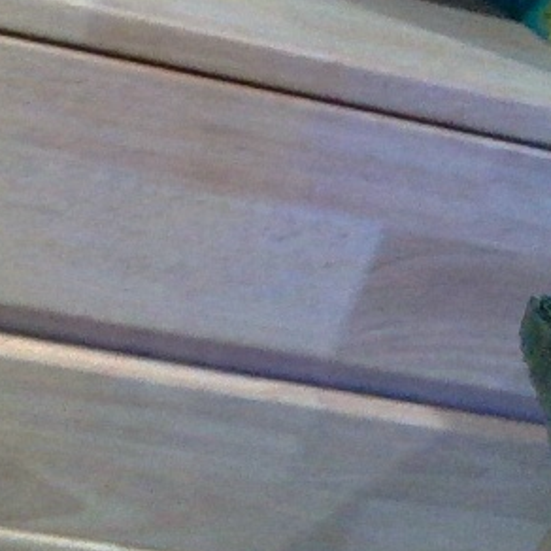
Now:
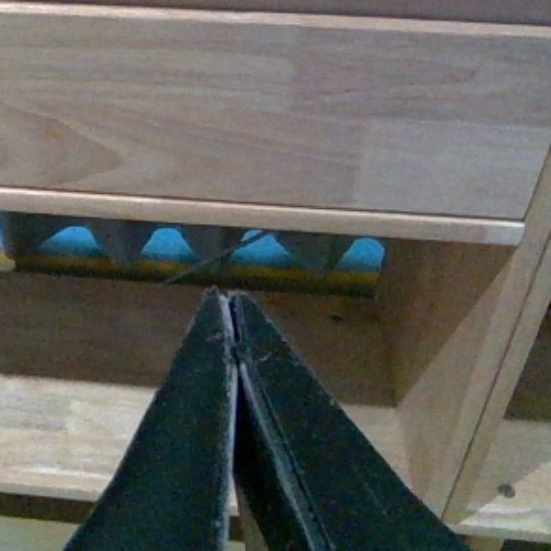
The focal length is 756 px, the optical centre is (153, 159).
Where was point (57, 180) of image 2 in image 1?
[1, 518]
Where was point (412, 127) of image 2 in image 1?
[412, 509]
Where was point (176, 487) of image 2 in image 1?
on the gripper
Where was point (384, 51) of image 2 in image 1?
[401, 442]
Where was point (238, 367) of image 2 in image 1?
on the gripper
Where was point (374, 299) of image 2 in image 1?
hidden
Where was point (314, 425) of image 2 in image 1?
on the gripper
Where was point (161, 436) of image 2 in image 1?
on the gripper
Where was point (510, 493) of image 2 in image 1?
out of view
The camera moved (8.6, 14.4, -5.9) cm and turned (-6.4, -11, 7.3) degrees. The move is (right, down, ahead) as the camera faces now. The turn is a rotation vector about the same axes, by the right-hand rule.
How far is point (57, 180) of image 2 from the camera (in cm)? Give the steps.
Match in image 1: (1, 518)
Lens distortion: small
With the camera's turn undone = (1, 518) rotated by (6.4, 11, -7.3) degrees = (190, 421)
Shift in y = 421 - 180 = 241 px
Pixels from centre = 421 - 159 = 262 px
Depth = (focal length × move down - pixels from centre × move ahead) / shift = (756 × 14.4 - 262 × (-5.9)) / 241 = (10886.4 - (-1545.8)) / 241 = 12432.2 / 241 = 51.6 cm
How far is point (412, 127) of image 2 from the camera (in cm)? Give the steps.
Match in image 1: (412, 509)
Lens distortion: small
With the camera's turn undone = (412, 509) rotated by (6.4, 11, -7.3) degrees = (613, 392)
Shift in y = 392 - 127 = 265 px
Pixels from centre = 392 - 159 = 233 px
Depth = (focal length × move down - pixels from centre × move ahead) / shift = (756 × 14.4 - 233 × (-5.9)) / 265 = (10886.4 - (-1374.7)) / 265 = 12261.1 / 265 = 46.3 cm
